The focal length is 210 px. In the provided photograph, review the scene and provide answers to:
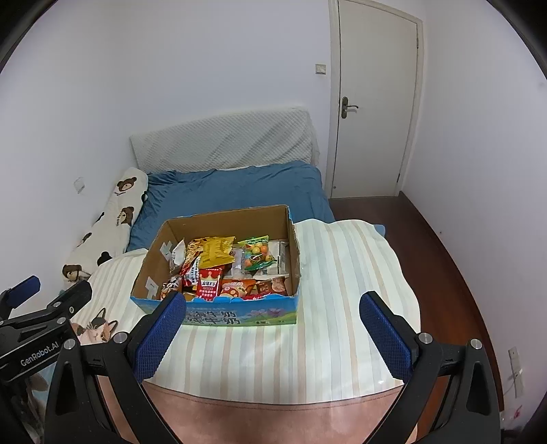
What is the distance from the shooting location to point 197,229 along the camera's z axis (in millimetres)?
547

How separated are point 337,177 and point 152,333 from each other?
2060mm

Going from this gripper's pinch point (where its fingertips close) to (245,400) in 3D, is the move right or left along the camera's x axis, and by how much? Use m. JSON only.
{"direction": "left", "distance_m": 0.050}

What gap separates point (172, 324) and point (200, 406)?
0.353m

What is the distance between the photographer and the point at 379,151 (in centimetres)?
173.2

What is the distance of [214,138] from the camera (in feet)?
4.996

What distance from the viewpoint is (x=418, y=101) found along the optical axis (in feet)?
4.309

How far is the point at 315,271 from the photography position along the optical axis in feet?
1.523

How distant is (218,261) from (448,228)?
1.872 metres

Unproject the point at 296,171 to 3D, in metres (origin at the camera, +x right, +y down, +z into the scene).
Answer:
(0.176, -0.447, 1.515)

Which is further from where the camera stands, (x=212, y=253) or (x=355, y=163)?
(x=355, y=163)

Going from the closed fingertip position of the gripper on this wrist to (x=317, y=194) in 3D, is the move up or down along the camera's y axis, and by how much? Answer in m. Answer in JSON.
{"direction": "up", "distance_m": 0.266}

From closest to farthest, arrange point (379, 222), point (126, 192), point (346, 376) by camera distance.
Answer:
point (346, 376), point (126, 192), point (379, 222)

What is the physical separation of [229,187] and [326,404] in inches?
54.62

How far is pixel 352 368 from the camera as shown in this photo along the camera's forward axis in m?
0.299

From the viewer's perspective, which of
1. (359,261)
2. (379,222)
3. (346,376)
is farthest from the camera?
(379,222)

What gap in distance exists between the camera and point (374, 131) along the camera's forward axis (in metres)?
1.593

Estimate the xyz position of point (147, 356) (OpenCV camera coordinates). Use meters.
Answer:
(-0.051, 0.051, 0.064)

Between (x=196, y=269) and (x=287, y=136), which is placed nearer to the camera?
(x=196, y=269)

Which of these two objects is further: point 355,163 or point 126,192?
point 355,163

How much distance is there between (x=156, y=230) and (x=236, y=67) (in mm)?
1298

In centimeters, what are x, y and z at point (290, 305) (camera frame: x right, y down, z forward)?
(3.0, 12.2, 33.6)

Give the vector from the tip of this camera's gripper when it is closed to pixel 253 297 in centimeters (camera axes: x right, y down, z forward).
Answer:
(-3.8, 9.2, 26.6)

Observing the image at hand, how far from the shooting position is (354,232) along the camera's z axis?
0.538 m

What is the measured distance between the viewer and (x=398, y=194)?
2066mm

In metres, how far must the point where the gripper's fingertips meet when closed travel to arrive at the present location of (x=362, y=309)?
0.055

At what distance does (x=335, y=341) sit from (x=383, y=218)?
5.720 ft
